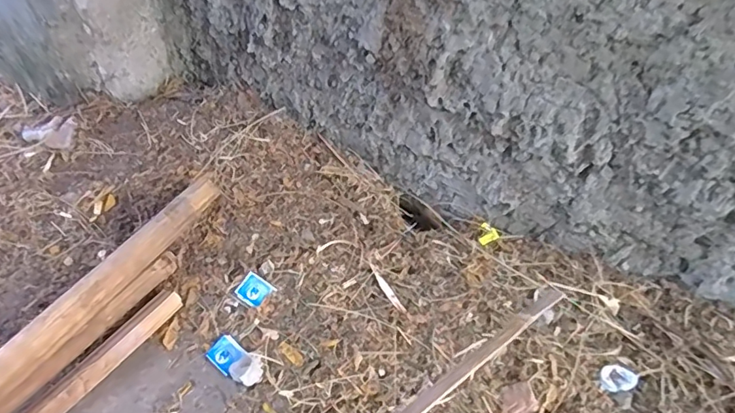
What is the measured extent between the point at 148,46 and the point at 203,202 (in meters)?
0.510

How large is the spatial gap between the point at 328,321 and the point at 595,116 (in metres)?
0.579

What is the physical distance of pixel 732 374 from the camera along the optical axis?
877mm

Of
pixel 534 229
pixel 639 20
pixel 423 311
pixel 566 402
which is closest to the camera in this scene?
pixel 639 20

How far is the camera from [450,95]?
0.993 metres

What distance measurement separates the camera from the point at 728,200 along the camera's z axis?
33.78 inches

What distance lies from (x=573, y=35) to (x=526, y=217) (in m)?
0.373

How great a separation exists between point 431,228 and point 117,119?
79.4 centimetres

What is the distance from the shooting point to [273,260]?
1023 millimetres

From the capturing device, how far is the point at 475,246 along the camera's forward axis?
42.88 inches

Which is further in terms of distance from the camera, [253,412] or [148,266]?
[148,266]

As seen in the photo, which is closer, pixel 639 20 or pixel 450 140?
pixel 639 20

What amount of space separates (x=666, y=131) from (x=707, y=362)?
395 millimetres

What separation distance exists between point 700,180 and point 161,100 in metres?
1.136

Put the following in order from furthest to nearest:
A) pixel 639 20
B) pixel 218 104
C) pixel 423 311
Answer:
pixel 218 104 → pixel 423 311 → pixel 639 20

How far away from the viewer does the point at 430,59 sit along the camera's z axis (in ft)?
3.176

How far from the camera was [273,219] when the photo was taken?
43.04 inches

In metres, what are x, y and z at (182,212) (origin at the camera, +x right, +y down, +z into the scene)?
(-0.374, 0.013, 0.986)

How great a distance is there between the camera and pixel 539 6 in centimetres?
83.3

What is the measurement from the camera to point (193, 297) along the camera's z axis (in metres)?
0.971

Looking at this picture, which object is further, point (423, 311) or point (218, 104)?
point (218, 104)

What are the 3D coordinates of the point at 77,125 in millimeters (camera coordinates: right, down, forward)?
(-717, -201, 1194)

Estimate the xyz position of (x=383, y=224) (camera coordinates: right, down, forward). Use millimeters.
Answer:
(30, 41, 1103)
